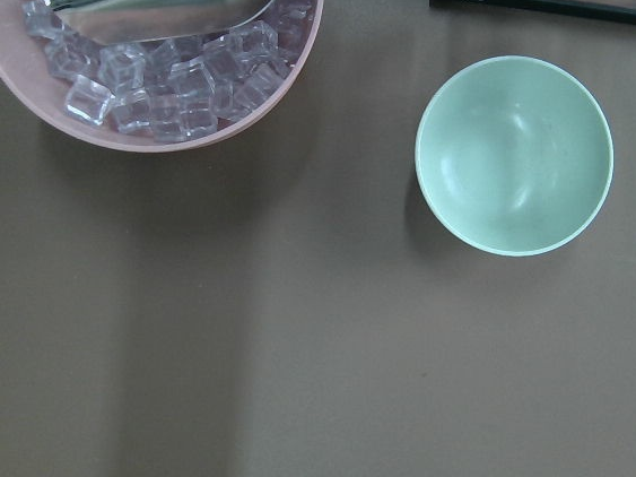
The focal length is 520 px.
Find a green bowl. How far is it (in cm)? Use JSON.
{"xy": [513, 158], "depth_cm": 39.7}
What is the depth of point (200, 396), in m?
0.379
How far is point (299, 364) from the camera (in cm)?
38.5
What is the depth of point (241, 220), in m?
0.388
